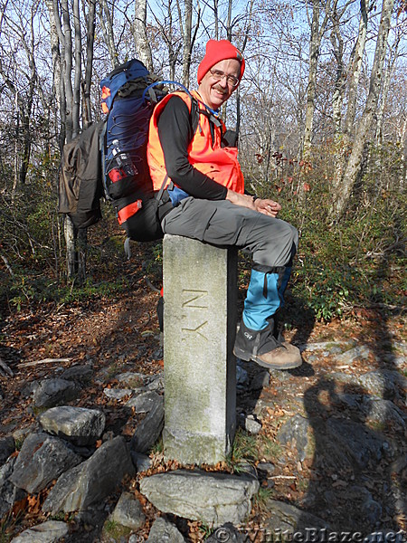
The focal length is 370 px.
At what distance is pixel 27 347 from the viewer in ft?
17.7

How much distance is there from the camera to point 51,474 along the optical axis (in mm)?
2615

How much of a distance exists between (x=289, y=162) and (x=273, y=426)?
7.48 meters

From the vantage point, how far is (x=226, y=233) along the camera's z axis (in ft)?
7.54

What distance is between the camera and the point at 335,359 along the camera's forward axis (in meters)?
4.52

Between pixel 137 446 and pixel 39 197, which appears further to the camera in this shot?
pixel 39 197

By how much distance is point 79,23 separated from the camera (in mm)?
7125

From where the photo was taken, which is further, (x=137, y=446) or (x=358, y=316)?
(x=358, y=316)

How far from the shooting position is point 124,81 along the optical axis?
7.90ft

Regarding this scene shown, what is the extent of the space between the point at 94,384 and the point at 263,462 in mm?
2146

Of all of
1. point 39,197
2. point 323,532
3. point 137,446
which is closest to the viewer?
point 323,532

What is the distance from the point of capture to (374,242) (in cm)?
681

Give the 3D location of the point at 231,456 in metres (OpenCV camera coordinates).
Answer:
(0.20, 1.37, 2.72)

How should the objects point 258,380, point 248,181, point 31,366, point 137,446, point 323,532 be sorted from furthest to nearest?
point 248,181 > point 31,366 > point 258,380 > point 137,446 > point 323,532

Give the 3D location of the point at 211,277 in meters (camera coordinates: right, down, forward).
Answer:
(0.05, 0.04, 2.44)

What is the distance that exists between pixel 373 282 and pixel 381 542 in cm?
412

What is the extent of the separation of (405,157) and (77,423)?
1062 centimetres

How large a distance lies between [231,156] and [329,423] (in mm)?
2355

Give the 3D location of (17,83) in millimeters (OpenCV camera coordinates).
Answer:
(-5913, -5970, 11664)

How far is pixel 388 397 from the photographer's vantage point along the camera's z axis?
3.74 metres

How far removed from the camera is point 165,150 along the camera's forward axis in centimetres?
225

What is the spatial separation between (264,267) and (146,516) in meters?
1.82

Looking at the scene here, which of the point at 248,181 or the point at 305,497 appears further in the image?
the point at 248,181
